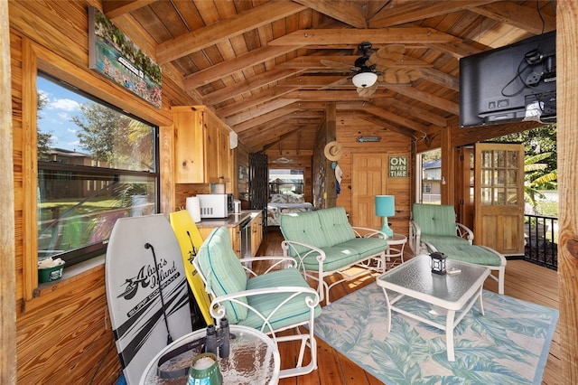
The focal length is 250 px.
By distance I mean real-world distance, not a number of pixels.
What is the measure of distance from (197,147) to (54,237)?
1521 millimetres

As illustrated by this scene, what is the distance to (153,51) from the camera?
218 centimetres

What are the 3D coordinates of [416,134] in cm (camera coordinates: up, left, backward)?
(137, -300, -587)

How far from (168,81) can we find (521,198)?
19.4 ft

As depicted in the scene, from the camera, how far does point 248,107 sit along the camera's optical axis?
4.68 metres

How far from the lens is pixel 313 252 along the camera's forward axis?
297cm

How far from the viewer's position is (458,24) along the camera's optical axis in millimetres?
2725

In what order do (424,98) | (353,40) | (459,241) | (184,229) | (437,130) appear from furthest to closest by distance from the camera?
(437,130)
(424,98)
(459,241)
(353,40)
(184,229)

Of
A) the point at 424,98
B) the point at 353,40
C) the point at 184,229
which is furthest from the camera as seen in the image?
the point at 424,98

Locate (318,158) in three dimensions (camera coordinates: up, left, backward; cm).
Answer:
(92, -80, -679)

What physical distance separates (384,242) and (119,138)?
320cm

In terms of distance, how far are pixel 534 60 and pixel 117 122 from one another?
127 inches

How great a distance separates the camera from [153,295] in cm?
166

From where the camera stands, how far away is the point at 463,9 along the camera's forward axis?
7.95 feet

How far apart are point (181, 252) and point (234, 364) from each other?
1.17 metres

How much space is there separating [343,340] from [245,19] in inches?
114

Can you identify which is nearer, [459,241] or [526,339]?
[526,339]

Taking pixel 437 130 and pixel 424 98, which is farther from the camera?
pixel 437 130

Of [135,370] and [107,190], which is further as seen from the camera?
[107,190]

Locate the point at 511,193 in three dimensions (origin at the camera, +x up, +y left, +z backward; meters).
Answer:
(-0.02, -4.07, -4.57)

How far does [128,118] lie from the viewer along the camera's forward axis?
2.11 m

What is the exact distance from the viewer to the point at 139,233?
1635mm

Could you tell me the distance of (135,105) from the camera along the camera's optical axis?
1.96 metres
